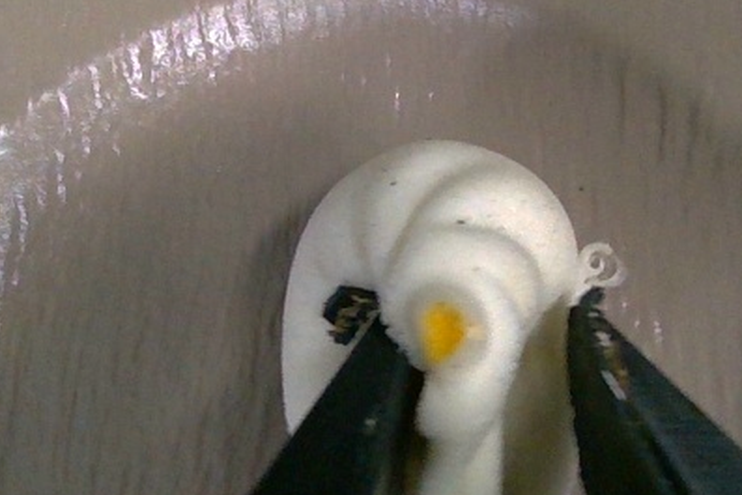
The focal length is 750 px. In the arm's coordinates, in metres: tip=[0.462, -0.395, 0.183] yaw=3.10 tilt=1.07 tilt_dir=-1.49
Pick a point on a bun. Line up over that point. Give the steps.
Bun: pixel (449, 271)
Spot straight below the gripper: (475, 328)
Error right in the image ≈ 0.000 m
Error up in the image ≈ -0.001 m
Image right, in the arm's axes = (cos(yaw), sin(yaw)) = (cos(3.10), sin(3.10)) = (-0.999, 0.042)
Image up, in the arm's axes = (-sin(yaw), cos(yaw)) = (-0.042, -0.999)
Move = error right × image right + error up × image up = 0.000 × (-0.999, 0.042) + (-0.001) × (-0.042, -0.999) = (0.000, 0.001) m
Goal = tip + move = (0.462, -0.395) + (0.000, 0.001) = (0.462, -0.394) m
Length of the move = √(0.000² + 0.001²) = 0.001 m
Lined up to begin with (within 0.02 m)? 0.001 < 0.02, so yes
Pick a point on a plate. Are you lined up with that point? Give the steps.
Plate: pixel (96, 180)
Spot straight below the gripper: (475, 328)
Error right in the image ≈ -0.076 m
Error up in the image ≈ 0.039 m
Image right, in the arm's axes = (cos(yaw), sin(yaw)) = (cos(3.10), sin(3.10)) = (-0.999, 0.042)
Image up, in the arm's axes = (-sin(yaw), cos(yaw)) = (-0.042, -0.999)
Move = error right × image right + error up × image up = -0.076 × (-0.999, 0.042) + 0.039 × (-0.042, -0.999) = (0.074, -0.042) m
Goal = tip + move = (0.462, -0.395) + (0.074, -0.042) = (0.536, -0.437) m
Length of the move = √(0.074² + (-0.042)²) = 0.085 m
Lined up (within 0.02 m)? 0.085 ≥ 0.02, so no
